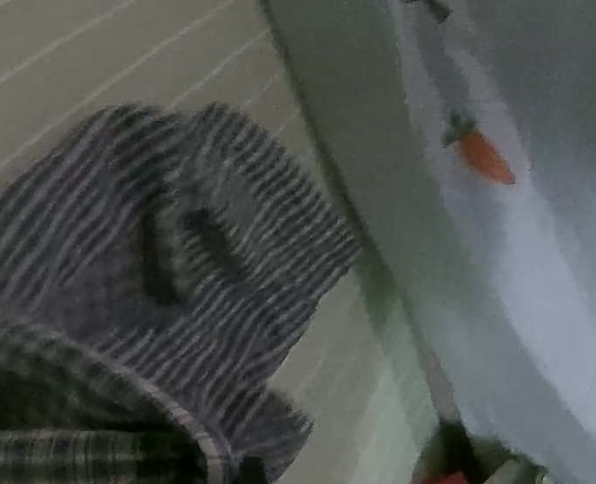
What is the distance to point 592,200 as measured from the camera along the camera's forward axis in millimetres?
463

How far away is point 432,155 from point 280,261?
0.600 feet

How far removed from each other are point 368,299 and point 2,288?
465mm

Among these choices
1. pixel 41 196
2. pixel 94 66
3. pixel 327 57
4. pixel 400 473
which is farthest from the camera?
pixel 400 473

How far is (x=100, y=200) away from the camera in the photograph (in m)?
0.345

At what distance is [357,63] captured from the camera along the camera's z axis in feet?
1.713

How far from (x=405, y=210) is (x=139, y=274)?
0.310m

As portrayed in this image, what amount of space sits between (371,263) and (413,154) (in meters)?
0.182

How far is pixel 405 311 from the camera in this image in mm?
780

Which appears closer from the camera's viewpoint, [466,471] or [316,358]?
[316,358]

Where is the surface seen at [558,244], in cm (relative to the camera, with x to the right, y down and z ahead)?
(22.2, -0.1, 51.3)

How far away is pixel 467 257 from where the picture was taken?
595 mm

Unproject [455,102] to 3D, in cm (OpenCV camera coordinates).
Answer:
(12.6, -11.1, 49.0)

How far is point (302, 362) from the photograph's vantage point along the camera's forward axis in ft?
1.874

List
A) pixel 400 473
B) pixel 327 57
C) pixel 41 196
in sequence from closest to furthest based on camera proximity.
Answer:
pixel 41 196 → pixel 327 57 → pixel 400 473

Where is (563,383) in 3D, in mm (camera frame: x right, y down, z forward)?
(274, 139, 603)

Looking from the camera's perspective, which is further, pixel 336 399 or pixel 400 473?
pixel 400 473

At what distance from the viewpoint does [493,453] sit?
78.1 centimetres

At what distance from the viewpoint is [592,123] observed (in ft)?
1.393

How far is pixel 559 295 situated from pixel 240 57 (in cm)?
34.6

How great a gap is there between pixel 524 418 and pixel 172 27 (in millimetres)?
568

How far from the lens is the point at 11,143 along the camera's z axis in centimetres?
32.1

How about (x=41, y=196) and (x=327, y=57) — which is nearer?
(x=41, y=196)
